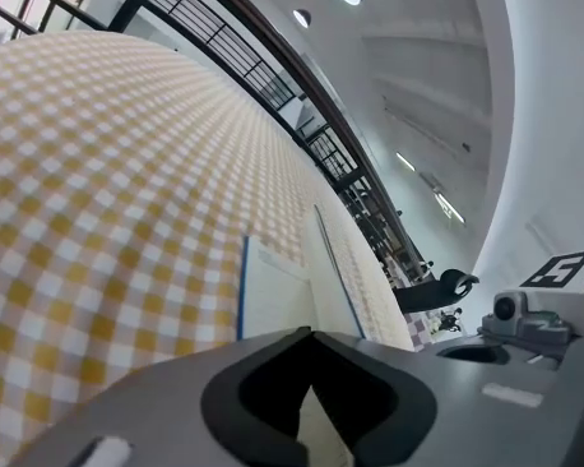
Comparing how far the surface at <258, 299> and the surface at <194, 271> are from the camera, the farther is the surface at <258, 299>.
Comparing how far the surface at <209, 259> and the surface at <283, 319> are from the camera, the farther is the surface at <283, 319>.
Comparing how far the surface at <181, 246> and the surface at <216, 124> are from the camera, the farther is the surface at <216, 124>.
The distance from the camera to the surface at <191, 134> is 215 mm.
